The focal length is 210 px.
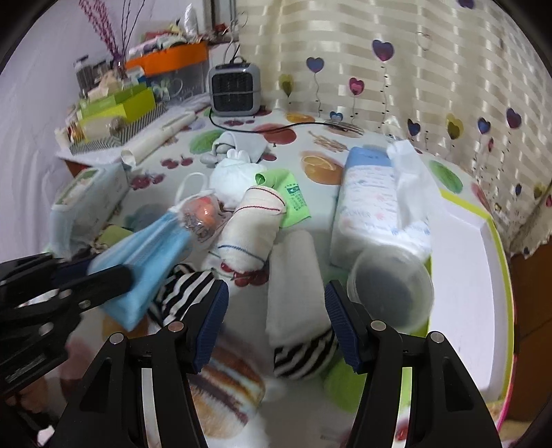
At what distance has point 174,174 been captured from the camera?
0.300 metres

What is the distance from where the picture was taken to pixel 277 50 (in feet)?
1.389

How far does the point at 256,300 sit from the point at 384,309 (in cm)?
10.8

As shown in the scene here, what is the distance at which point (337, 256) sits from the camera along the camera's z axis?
0.185m

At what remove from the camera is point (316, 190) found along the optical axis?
0.273 m

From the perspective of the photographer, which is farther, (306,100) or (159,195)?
(306,100)

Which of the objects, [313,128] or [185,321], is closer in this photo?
[185,321]

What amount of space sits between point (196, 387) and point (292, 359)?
0.276ft

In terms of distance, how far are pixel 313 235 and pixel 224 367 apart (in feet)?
0.514

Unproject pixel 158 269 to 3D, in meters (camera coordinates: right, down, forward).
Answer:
(-0.077, 0.026, 0.125)

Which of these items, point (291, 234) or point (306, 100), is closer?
point (291, 234)

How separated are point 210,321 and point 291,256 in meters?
0.100

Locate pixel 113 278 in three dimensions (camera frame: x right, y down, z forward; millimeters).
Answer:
(-95, 28, 97)

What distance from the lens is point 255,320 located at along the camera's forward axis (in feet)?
0.557

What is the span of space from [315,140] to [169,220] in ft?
1.052

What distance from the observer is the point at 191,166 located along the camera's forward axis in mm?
313

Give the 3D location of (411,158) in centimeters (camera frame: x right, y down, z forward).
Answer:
(14.8, -7.9, 18.4)

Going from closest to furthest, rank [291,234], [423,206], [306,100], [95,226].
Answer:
[423,206] < [291,234] < [95,226] < [306,100]

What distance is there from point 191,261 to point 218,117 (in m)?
0.396

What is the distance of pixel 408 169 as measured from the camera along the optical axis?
174 millimetres

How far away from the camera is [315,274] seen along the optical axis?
159 millimetres

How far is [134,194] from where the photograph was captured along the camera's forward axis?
0.275 m

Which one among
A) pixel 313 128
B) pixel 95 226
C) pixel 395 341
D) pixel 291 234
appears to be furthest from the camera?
pixel 313 128
